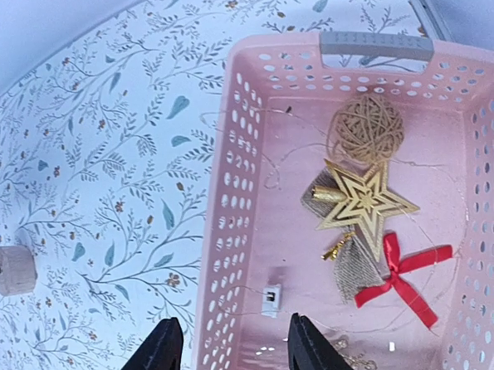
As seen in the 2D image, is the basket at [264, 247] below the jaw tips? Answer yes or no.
No
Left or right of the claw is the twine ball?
Right
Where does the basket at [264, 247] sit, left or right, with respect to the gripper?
Right
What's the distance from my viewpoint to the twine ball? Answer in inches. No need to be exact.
Around 7in
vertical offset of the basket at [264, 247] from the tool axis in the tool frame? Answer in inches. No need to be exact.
3in down
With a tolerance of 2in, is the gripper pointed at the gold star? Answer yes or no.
No
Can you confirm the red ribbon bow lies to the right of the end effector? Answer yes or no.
Yes
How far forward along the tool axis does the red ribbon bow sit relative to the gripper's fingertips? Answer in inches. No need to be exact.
Around 3in
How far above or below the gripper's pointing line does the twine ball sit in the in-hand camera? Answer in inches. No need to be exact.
2in up
